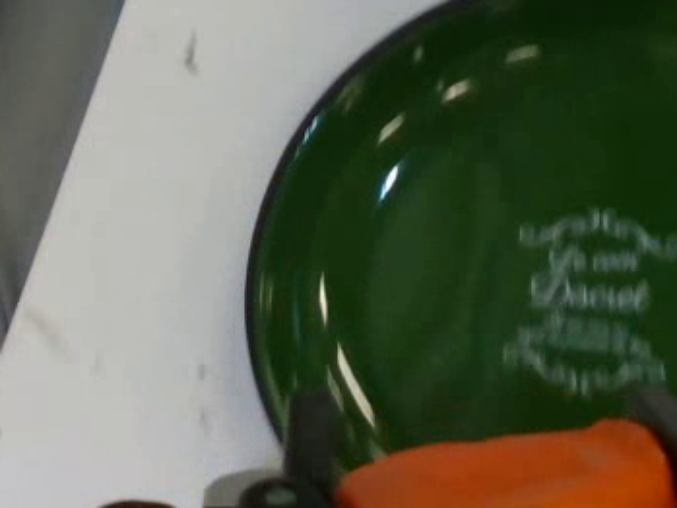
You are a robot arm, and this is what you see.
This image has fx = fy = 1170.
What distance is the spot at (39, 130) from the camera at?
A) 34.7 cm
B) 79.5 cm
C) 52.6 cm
B
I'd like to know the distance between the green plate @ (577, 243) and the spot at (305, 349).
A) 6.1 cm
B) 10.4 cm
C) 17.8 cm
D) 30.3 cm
B
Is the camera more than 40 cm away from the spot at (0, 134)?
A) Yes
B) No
A
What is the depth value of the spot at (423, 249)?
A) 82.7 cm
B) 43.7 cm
B
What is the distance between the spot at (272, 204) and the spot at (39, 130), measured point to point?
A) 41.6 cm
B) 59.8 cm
A
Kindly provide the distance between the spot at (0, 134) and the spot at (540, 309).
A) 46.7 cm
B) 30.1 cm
A
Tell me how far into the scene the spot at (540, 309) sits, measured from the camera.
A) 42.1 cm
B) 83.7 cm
A
